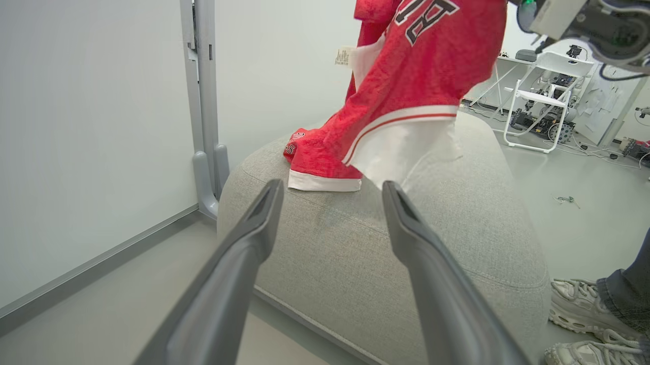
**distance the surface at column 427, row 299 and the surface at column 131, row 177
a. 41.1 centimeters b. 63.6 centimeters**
b

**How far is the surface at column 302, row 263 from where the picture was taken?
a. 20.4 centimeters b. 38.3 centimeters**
b

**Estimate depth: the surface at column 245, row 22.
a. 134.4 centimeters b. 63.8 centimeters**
b

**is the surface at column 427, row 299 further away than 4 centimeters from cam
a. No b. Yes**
b

